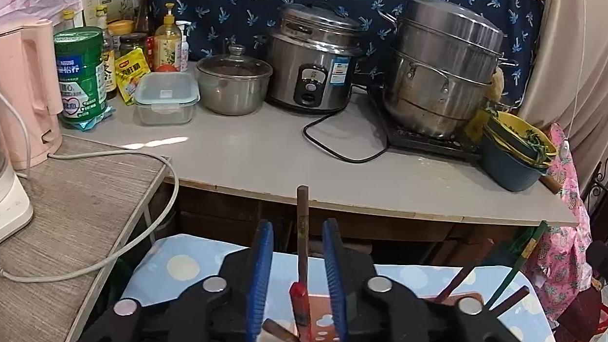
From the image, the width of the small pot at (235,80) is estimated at 174 mm.
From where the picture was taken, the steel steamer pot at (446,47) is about 575 mm away.
